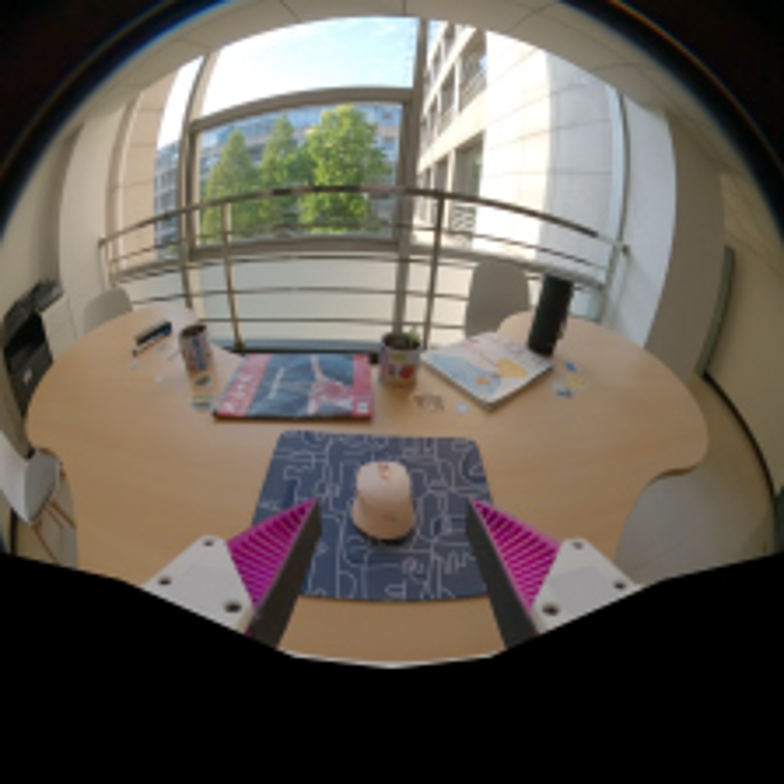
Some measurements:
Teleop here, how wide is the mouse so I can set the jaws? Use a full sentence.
A grasp on the mouse requires a jaw opening of about 5.8 cm.
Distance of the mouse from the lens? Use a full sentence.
The range from the camera to the mouse is 31.7 cm.
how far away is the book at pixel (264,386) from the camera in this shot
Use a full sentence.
The estimated depth of the book at pixel (264,386) from the camera is 53.7 cm.
